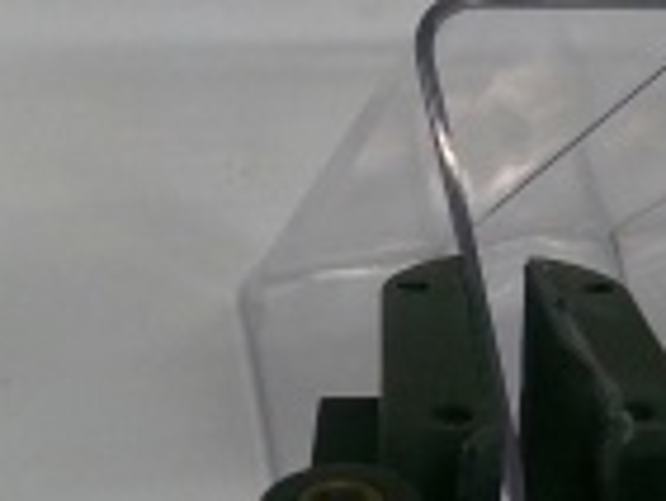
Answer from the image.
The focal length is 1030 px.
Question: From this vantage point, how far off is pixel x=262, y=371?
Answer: 20.0 cm or so.

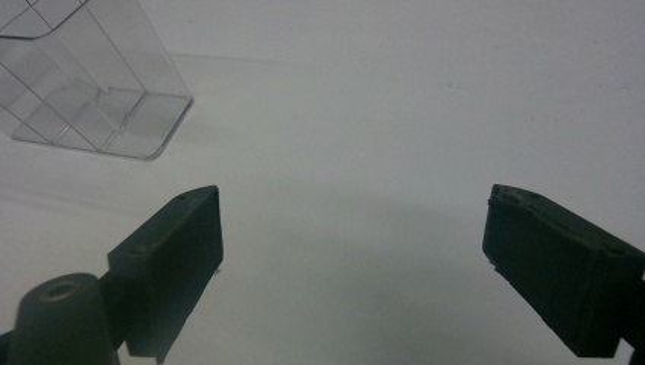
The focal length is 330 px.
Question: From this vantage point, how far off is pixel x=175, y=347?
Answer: 14.7 cm or so.

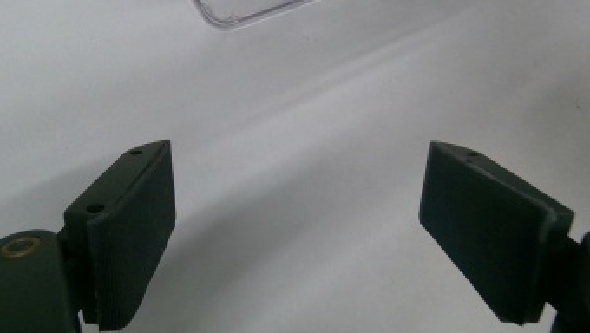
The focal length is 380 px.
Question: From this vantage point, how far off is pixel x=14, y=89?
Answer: 12.0 cm or so.

